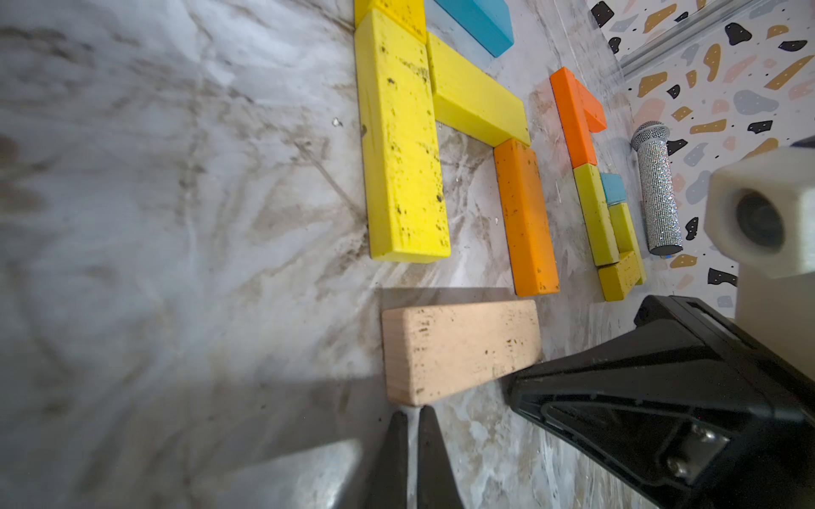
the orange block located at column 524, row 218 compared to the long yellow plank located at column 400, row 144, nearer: the long yellow plank
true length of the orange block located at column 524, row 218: 8.6cm
